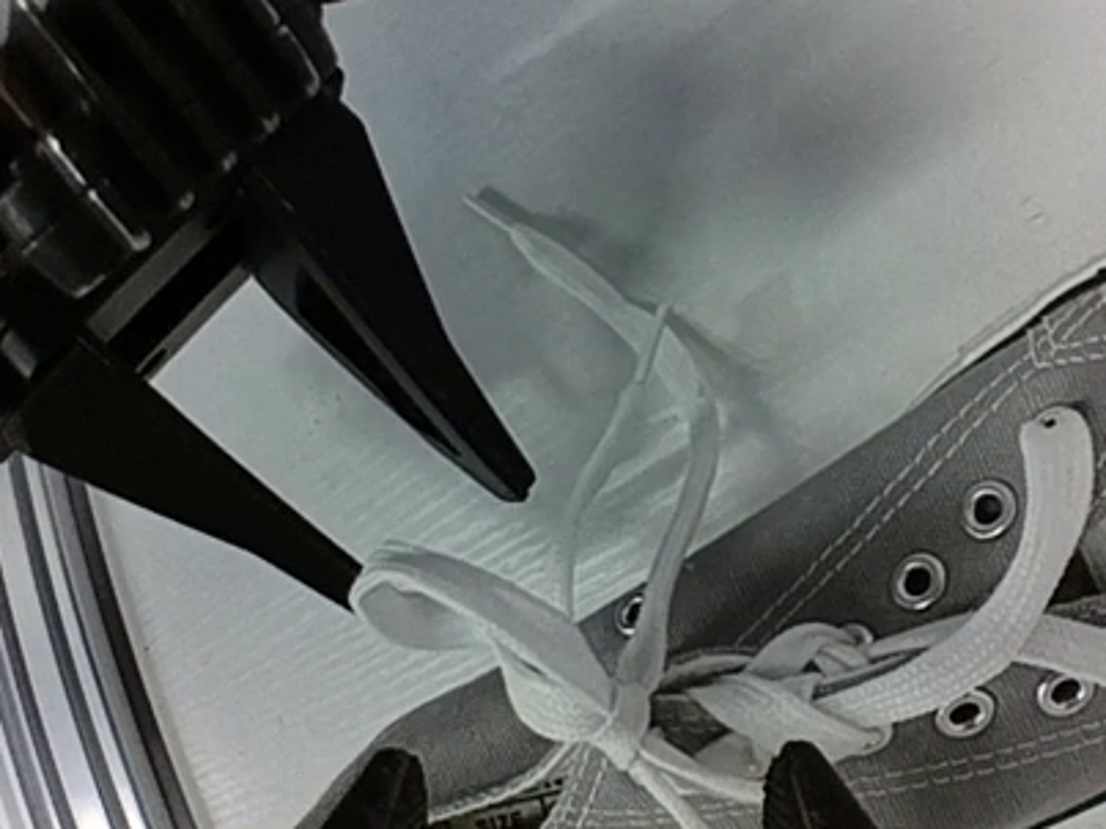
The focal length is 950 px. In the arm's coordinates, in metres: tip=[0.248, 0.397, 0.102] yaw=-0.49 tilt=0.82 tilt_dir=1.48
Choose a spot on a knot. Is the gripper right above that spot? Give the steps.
Knot: pixel (632, 701)
Where the gripper would land: (716, 725)
Error right in the image ≈ -0.010 m
Error up in the image ≈ 0.005 m
Image right, in the arm's axes = (cos(yaw), sin(yaw)) = (cos(-0.49), sin(-0.49)) = (0.882, -0.471)
Image up, in the arm's axes = (-sin(yaw), cos(yaw)) = (0.471, 0.882)
Move = error right × image right + error up × image up = -0.010 × (0.882, -0.471) + 0.005 × (0.471, 0.882) = (-0.006, 0.009) m
Goal = tip + move = (0.248, 0.397) + (-0.006, 0.009) = (0.242, 0.406) m
Distance to move = √((-0.006)² + 0.009²) = 0.011 m
Lined up (within 0.02 m)? 0.011 < 0.02, so yes
